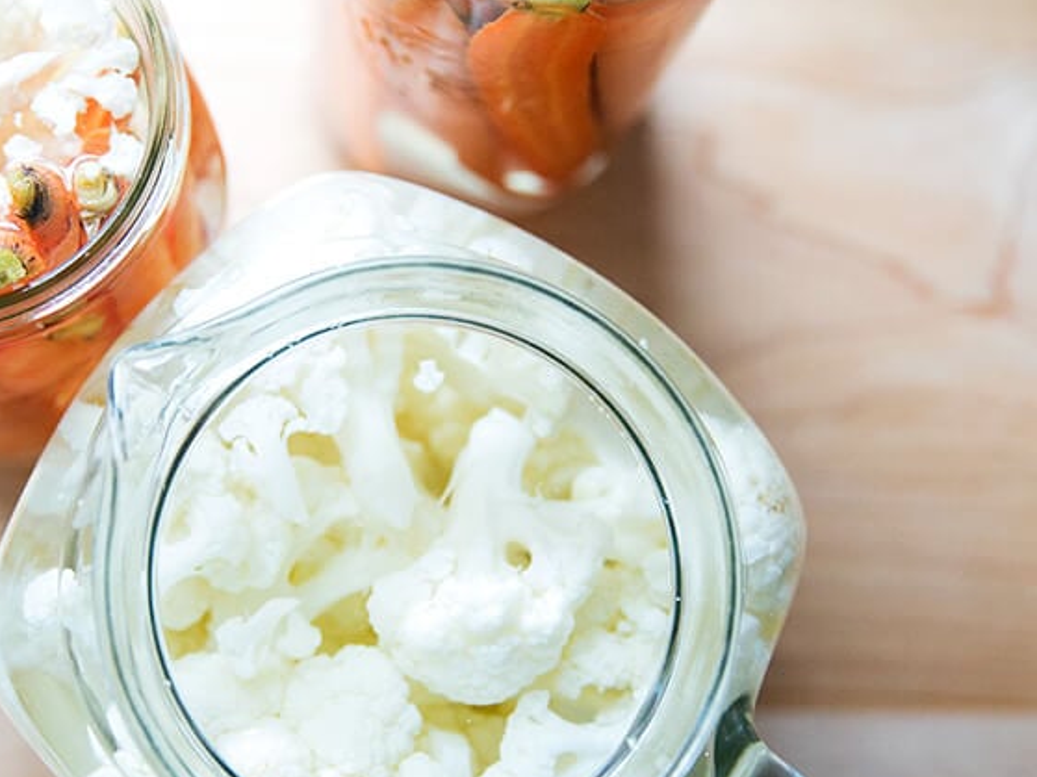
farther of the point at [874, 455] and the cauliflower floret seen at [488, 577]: the point at [874, 455]
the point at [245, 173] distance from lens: 59.0 centimeters
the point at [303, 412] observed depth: 48.7 centimeters
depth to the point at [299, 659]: 48.5 centimeters
